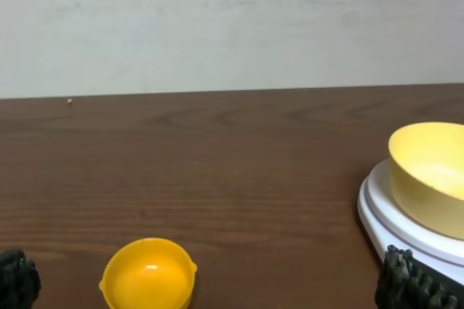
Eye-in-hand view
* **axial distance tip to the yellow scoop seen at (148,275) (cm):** 13.8
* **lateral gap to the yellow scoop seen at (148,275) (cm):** left: 4.7
